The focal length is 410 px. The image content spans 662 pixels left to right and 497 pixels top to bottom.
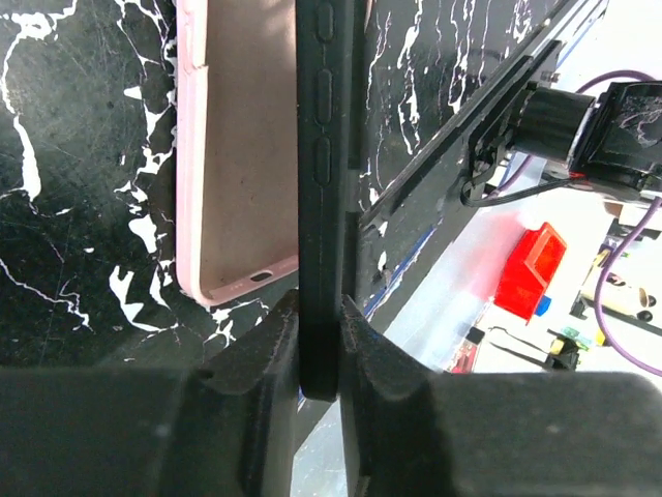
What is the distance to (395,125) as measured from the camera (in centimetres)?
22.9

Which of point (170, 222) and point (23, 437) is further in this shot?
point (170, 222)

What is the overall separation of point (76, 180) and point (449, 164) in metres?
0.279

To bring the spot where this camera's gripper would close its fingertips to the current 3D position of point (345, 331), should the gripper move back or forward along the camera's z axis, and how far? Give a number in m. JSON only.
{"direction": "back", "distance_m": 0.047}

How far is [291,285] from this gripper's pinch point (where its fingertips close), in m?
0.061

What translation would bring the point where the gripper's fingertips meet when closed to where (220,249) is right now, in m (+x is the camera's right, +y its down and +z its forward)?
(-0.038, -0.019, 0.008)

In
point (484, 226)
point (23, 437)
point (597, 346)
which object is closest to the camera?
point (23, 437)

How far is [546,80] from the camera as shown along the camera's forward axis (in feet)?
1.410

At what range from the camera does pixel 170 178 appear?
12.8 cm

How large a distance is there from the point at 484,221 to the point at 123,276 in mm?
451

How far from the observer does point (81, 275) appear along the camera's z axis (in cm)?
11.8

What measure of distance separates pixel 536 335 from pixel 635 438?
8.656 feet

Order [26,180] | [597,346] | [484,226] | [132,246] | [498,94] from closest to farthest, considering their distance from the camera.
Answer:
1. [26,180]
2. [132,246]
3. [498,94]
4. [484,226]
5. [597,346]

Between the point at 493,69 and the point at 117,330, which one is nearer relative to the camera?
the point at 117,330

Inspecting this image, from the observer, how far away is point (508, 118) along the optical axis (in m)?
0.370

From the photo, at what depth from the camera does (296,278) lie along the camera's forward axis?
0.209 m

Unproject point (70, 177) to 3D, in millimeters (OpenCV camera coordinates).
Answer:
(-66, -19, 105)

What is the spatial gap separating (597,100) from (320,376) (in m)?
0.377

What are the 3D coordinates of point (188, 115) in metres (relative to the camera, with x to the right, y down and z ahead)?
(-0.039, -0.040, 0.117)

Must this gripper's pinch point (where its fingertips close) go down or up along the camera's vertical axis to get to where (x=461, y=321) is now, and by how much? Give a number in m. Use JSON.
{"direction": "down", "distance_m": 0.094}

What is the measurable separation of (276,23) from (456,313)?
534mm

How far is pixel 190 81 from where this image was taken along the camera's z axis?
0.111m

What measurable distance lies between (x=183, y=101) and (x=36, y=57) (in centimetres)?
3.6

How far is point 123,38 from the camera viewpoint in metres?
0.102

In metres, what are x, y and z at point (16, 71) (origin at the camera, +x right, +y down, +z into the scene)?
(-0.067, -0.039, 0.088)

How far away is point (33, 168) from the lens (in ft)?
0.320

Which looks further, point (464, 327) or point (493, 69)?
point (464, 327)
